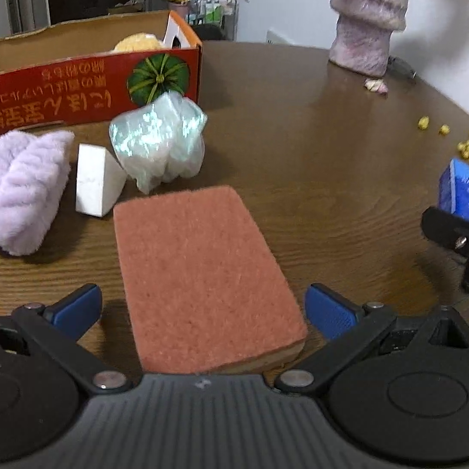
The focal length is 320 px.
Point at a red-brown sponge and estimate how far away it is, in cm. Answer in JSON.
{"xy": [202, 272], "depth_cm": 13.6}
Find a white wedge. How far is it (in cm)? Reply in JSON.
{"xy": [97, 180], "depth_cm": 18.8}
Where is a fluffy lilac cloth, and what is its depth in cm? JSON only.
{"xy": [16, 189], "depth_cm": 15.5}
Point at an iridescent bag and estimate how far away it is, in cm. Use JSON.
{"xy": [161, 142], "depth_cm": 19.0}
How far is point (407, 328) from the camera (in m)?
0.079
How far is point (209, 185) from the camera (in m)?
0.230
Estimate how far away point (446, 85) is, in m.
0.467
